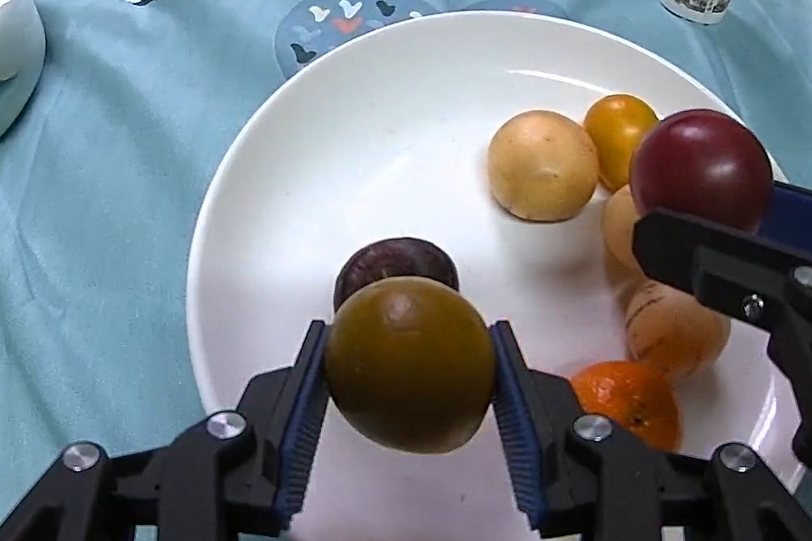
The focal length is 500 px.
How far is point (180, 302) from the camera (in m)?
0.175
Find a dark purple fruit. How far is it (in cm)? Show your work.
Location: (396, 263)
Edge pixels: (335, 280), (450, 259)
Span in pixels = √((450 − 335)² + (280 − 259)²) = 117 px
True span ≈ 3.8 cm
Distance = focal length × true span / span in pixels = 500 × 3.8 / 117 = 16.2 cm
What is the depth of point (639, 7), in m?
0.290
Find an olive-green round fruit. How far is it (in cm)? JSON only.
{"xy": [408, 364], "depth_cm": 9.5}
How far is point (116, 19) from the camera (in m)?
0.254
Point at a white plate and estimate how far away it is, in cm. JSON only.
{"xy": [374, 96], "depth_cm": 21.1}
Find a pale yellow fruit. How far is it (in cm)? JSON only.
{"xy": [541, 166], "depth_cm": 17.9}
